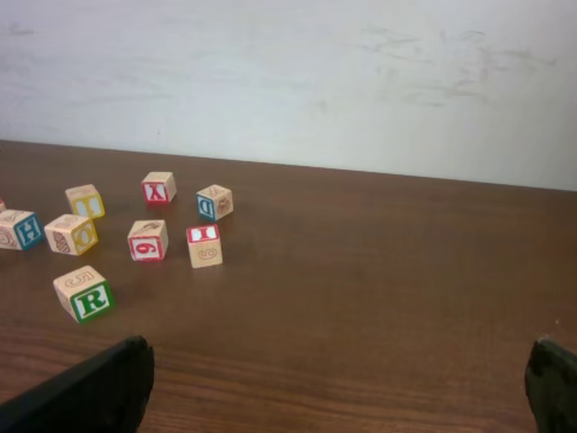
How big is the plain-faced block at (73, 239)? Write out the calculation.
True size: about 4.2 cm
Opposite edges: (64, 216), (79, 254)
Size in pixels = sqrt((79 - 64)^2 + (254 - 216)^2) = 41 px
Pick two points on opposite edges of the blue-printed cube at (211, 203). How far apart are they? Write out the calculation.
True size: about 4.2 cm
Opposite edges: (196, 203), (232, 203)
Size in pixels = 232 - 196 = 36 px
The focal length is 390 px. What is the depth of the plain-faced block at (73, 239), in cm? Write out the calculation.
Depth = focal length * true size / size in pixels = 390 * 4.2 / 41 = 40.0 cm
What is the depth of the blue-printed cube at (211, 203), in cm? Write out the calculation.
Depth = focal length * true size / size in pixels = 390 * 4.2 / 36 = 45.5 cm
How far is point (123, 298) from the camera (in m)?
0.349
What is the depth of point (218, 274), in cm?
38.7
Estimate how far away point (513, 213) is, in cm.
54.3
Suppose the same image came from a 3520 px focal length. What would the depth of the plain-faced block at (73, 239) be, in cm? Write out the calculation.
Depth = focal length * true size / size in pixels = 3520 * 4.2 / 41 = 360.6 cm
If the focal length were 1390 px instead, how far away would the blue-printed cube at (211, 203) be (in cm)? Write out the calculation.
Depth = focal length * true size / size in pixels = 1390 * 4.2 / 36 = 162.2 cm
